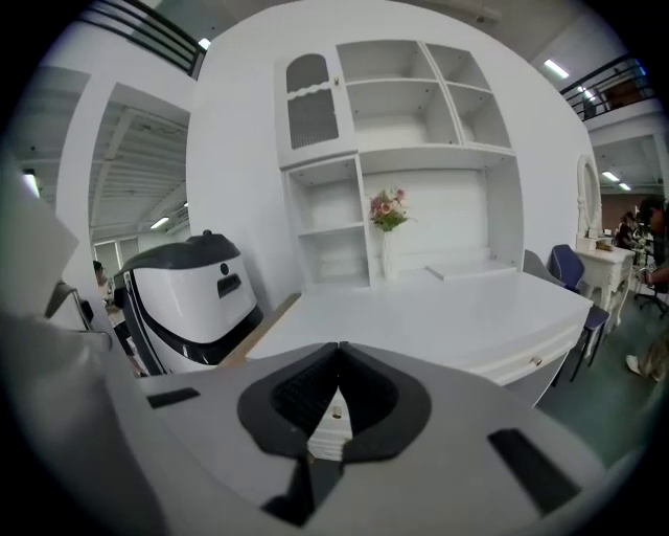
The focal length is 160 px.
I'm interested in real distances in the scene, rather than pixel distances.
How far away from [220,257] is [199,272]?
13.7 cm

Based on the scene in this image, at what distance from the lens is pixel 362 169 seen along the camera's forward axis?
64.4 cm

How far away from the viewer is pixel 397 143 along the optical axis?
650 millimetres

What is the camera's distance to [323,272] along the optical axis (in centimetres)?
86.3

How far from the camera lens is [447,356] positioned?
0.761 feet

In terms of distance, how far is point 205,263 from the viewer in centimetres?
51.6

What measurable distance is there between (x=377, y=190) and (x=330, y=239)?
0.347 m

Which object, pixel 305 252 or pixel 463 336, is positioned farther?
pixel 305 252

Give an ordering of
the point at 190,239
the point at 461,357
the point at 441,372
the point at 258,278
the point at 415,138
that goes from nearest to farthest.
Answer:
the point at 441,372
the point at 461,357
the point at 190,239
the point at 415,138
the point at 258,278

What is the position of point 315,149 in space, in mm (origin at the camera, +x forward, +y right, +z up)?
(489, -79, 426)

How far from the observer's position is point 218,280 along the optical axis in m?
0.571

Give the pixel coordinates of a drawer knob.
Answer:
(536, 360)

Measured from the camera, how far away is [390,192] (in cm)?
54.2

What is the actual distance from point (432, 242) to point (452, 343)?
0.627 m

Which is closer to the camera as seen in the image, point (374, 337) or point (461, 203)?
point (374, 337)

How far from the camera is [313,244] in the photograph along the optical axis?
759 mm

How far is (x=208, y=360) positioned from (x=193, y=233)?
104.2cm

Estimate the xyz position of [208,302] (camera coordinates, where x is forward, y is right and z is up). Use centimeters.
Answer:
(50.1, -49.1, -12.9)
